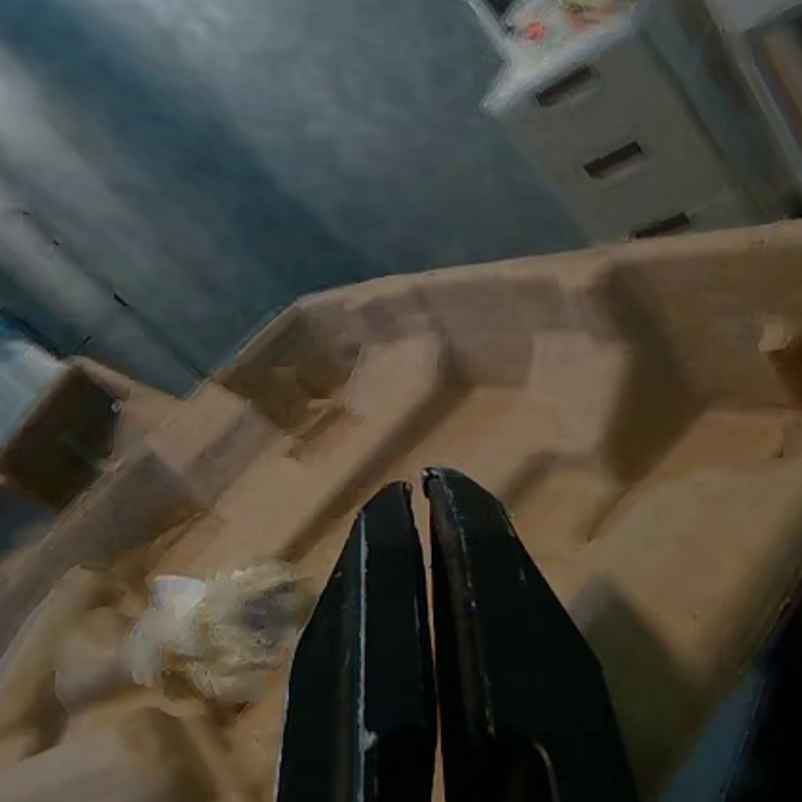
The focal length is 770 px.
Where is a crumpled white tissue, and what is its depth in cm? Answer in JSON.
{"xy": [206, 630], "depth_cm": 20.9}
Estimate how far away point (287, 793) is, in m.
0.067
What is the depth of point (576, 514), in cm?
18.0
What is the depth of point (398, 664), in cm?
7.2
